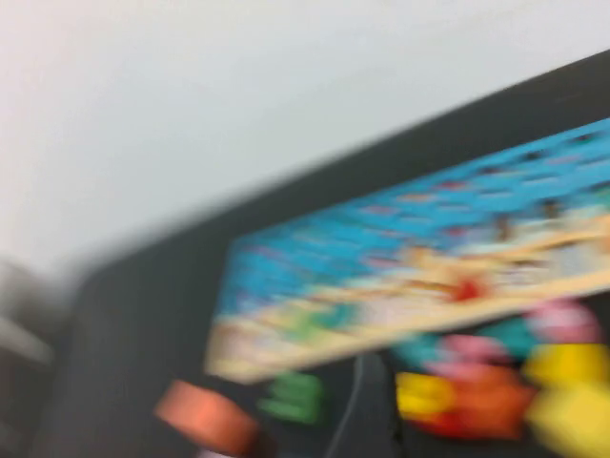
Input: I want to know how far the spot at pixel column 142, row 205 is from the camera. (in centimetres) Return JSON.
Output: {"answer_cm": 81.6}
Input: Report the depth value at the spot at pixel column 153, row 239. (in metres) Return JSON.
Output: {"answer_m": 0.822}
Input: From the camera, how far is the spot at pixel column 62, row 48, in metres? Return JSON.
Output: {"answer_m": 0.655}
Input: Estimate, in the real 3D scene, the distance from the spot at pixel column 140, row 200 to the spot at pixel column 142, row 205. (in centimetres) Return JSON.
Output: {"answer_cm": 0.9}
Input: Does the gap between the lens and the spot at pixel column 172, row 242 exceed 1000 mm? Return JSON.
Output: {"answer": false}
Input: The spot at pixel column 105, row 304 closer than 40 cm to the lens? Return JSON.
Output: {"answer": false}
